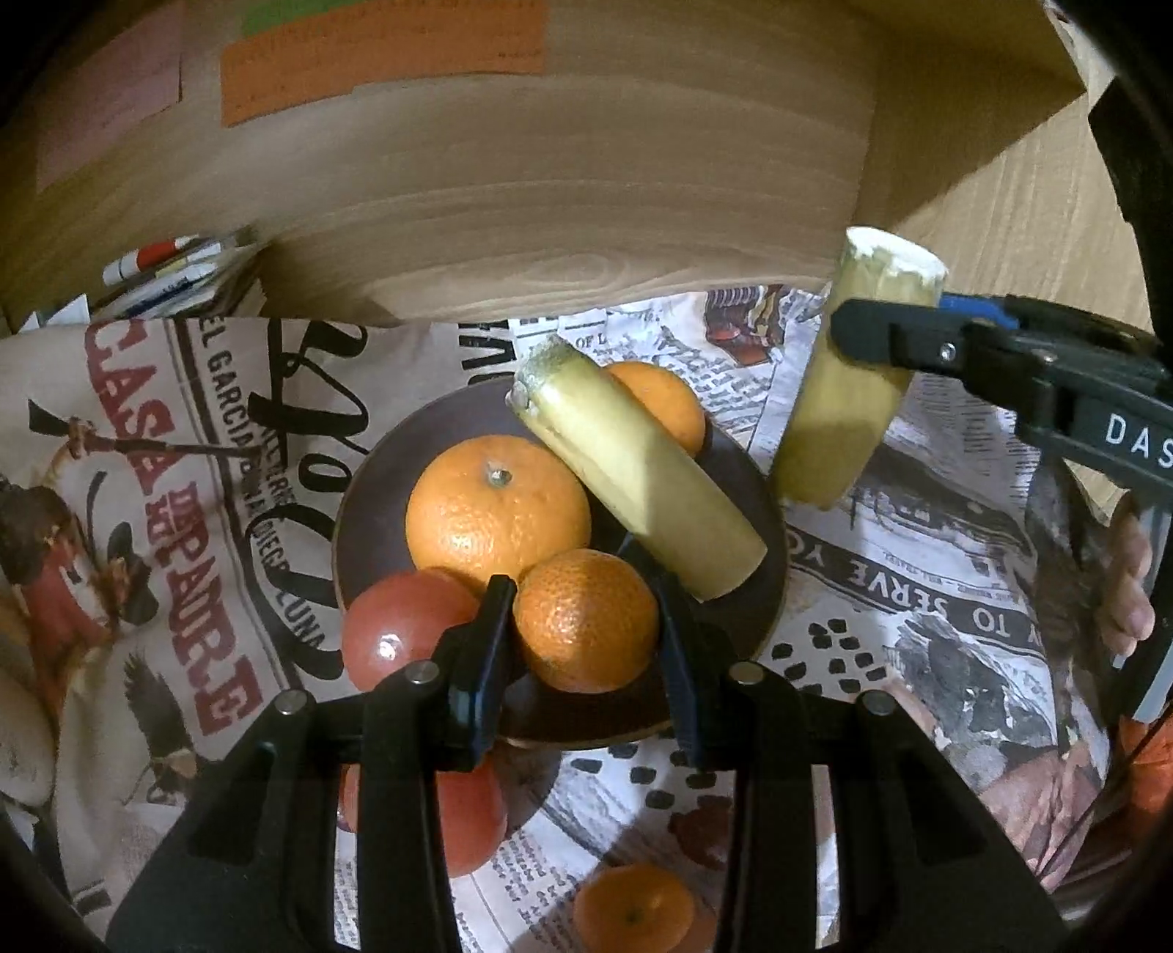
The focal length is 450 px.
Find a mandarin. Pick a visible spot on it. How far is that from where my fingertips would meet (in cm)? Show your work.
Where the fingertips would meet: pixel (585, 589), depth ≈ 13.1 cm
Mandarin: pixel (495, 504), depth ≈ 13.9 cm
Forward = object depth - fingertip depth = 13.9 - 13.1 = 0.8 cm
Right of the fingertips ≈ -2.8 cm
Down from the fingertips ≈ -2.5 cm
Straight-line distance = √(forward² + right² + down²) = √(0.8² + (-2.8)² + (-2.5)²) = 3.8 cm
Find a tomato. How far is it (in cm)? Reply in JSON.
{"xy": [393, 627], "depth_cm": 10.7}
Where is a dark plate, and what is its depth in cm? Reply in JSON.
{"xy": [543, 716], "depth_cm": 12.9}
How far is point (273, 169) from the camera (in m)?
0.177
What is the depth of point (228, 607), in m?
0.149
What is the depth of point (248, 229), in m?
0.192
